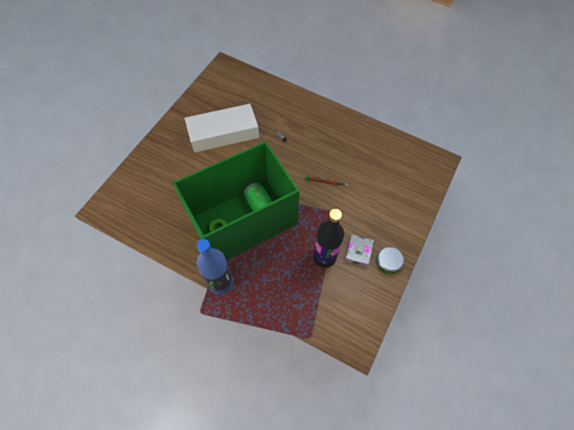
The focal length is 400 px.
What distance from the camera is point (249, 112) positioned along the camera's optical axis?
1.482 meters

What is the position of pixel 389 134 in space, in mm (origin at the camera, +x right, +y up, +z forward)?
(387, 304, 1523)

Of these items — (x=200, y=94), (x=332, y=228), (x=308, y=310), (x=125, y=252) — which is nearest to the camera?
(x=332, y=228)

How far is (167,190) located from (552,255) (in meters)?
1.904

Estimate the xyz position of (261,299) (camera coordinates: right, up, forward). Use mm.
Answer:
(-78, -260, 1228)

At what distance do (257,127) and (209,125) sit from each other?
0.166 m

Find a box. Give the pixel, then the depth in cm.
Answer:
[359,250], 127.5 cm

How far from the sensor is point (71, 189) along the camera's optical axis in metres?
2.170

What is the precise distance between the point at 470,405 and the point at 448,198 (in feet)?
3.408

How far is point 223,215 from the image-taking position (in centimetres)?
135.5

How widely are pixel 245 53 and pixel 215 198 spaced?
1.630m

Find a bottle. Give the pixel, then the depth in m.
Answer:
[329,240], 1.100 m

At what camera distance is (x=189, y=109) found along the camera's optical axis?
1566 millimetres

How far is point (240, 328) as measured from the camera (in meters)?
1.841

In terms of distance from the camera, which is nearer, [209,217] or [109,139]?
[209,217]

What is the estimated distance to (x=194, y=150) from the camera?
1.469m

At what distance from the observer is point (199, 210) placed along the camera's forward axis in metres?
1.340

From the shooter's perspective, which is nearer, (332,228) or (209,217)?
(332,228)

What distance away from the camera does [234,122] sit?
1461 millimetres
